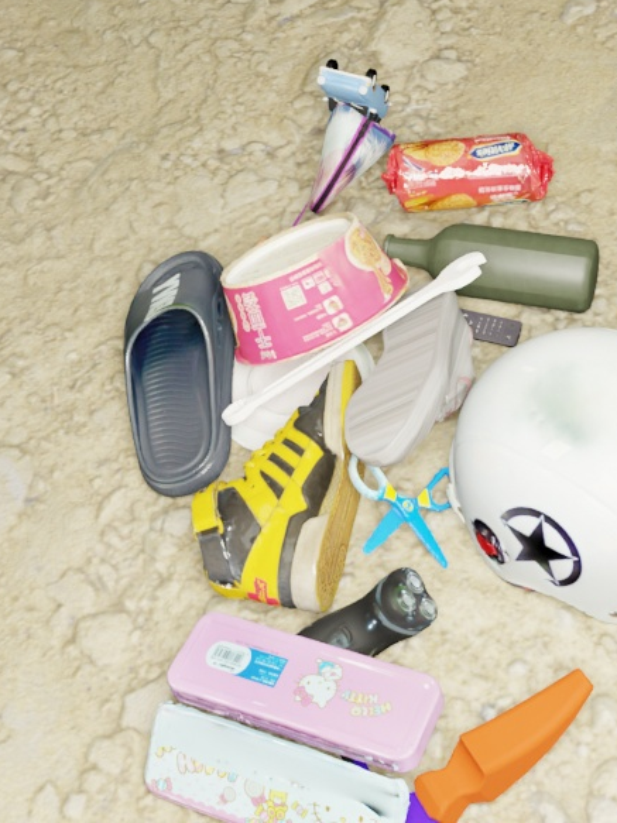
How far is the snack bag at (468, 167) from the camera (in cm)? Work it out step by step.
Edges: (384, 179), (553, 165)
Physical span across the line of sight: about 17.5 cm
Apparent span = sqrt((553 - 384)^2 + (179 - 165)^2) = 170 px
Focal length: about 1300 px
Distance = focal length * physical span / apparent span = 1300 * 17.5 / 170 = 133.8 cm
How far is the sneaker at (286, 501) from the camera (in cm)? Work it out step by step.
Edges: (334, 366), (327, 610)
Physical span across the line of sight: about 20.9 cm
Apparent span = sqrt((334 - 327)^2 + (610 - 366)^2) = 244 px
Distance = focal length * physical span / apparent span = 1300 * 20.9 / 244 = 111.4 cm
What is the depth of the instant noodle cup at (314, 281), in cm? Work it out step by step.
Edges: (236, 360), (403, 266)
Physical span across the line of sight: about 17.6 cm
Apparent span = sqrt((403 - 236)^2 + (360 - 266)^2) = 192 px
Distance = focal length * physical span / apparent span = 1300 * 17.6 / 192 = 119.2 cm
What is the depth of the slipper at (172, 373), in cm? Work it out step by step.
Edges: (178, 254), (178, 496)
Physical span across the line of sight: about 22.4 cm
Apparent span = 496 - 254 = 242 px
Distance = focal length * physical span / apparent span = 1300 * 22.4 / 242 = 120.3 cm
